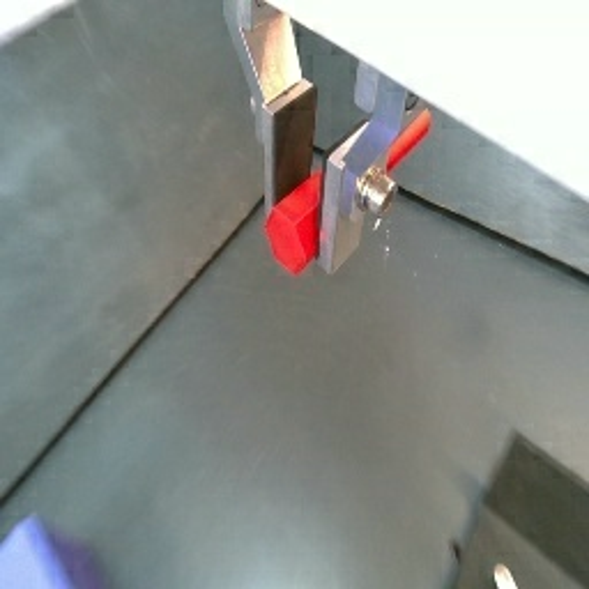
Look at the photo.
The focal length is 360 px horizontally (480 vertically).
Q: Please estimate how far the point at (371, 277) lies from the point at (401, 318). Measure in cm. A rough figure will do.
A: 4
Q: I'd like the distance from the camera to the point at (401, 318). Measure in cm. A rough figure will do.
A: 30
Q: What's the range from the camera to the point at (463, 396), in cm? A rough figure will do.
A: 26
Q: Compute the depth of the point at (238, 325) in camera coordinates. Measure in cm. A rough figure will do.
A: 32
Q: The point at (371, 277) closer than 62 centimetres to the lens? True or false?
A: true
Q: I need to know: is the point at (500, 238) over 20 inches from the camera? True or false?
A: false
